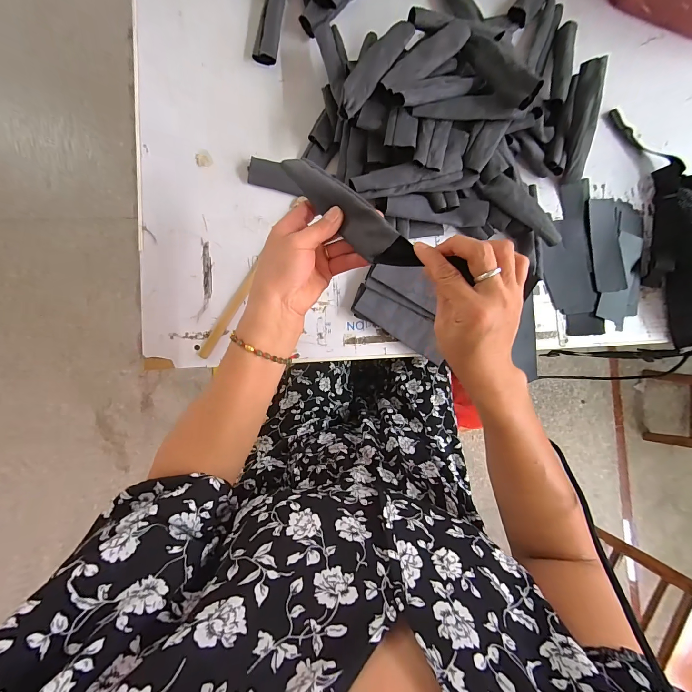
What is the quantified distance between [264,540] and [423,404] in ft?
1.244

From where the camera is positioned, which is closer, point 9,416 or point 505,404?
point 505,404

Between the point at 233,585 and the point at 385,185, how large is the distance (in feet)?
1.492

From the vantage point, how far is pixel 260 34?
472 mm

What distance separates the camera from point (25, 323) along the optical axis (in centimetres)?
116.4

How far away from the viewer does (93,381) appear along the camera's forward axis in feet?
3.900

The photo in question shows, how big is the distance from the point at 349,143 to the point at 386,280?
0.658 feet

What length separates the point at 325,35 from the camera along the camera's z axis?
455mm

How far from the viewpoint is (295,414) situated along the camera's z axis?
52.1cm

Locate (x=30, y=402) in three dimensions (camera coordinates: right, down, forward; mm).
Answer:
(-1179, 213, 1217)

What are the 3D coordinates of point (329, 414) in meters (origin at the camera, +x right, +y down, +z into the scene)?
(-0.028, 0.112, 0.535)

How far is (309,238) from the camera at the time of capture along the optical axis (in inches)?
12.11

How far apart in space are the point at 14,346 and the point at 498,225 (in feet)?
5.181

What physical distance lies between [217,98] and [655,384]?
1.839 m

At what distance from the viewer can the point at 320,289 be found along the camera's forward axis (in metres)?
0.333

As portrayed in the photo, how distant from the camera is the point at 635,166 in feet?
1.768

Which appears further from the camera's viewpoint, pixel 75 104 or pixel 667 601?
pixel 75 104

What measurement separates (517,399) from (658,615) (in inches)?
52.82

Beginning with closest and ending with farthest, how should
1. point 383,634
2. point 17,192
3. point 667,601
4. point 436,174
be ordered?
point 383,634, point 436,174, point 667,601, point 17,192

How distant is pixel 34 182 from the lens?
1.201 m

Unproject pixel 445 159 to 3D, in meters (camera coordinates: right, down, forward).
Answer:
(0.132, -0.249, 0.434)

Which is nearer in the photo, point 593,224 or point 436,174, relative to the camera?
point 436,174

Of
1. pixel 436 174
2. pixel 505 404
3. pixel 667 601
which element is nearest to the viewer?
pixel 505 404
